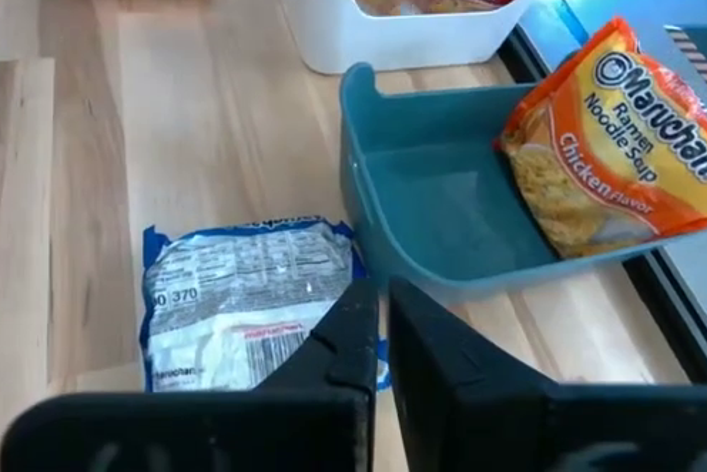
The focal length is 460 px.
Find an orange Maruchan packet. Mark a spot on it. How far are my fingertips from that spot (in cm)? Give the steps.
Where the fingertips would meet: pixel (387, 296), depth ≈ 10.9 cm
Orange Maruchan packet: pixel (635, 173), depth ≈ 27.0 cm
Ahead = object depth - fingertip depth = 27.0 - 10.9 = 16.1 cm
Right of the fingertips ≈ 16.1 cm
Down from the fingertips ≈ -4.4 cm
Total distance = sqrt(ahead^2 + right^2 + down^2) = sqrt(16.1^2 + 16.1^2 + (-4.4)^2) = 23.2 cm
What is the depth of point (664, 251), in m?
0.310
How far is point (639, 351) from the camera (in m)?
0.292
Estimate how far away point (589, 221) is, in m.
0.290
